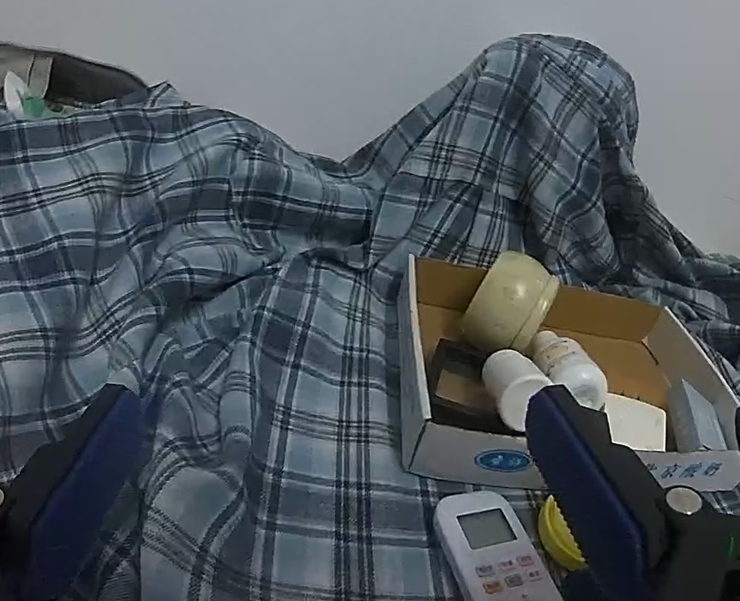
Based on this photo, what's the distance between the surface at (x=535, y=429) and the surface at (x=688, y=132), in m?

0.630 meters.

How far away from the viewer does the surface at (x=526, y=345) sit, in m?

0.337 meters.

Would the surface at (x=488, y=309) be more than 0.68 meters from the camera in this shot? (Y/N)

N.

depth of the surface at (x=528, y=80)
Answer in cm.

37.7 centimeters.

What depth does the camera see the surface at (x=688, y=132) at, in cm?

56.0 centimeters.

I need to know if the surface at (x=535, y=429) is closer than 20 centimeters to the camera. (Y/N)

Y.

